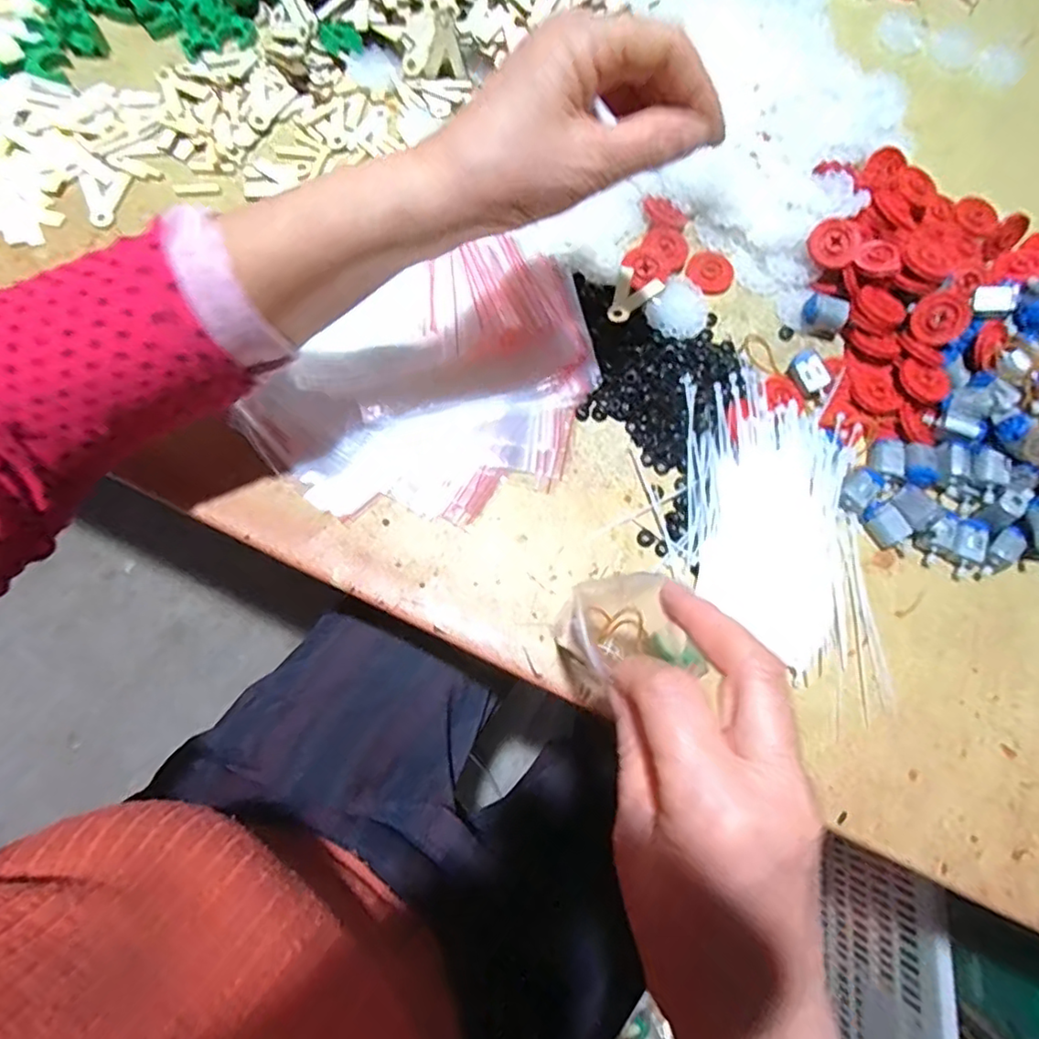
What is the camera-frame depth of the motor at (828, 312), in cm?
41.3
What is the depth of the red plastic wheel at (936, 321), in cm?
39.7
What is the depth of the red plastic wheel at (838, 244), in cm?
40.9
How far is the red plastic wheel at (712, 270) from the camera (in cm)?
42.6
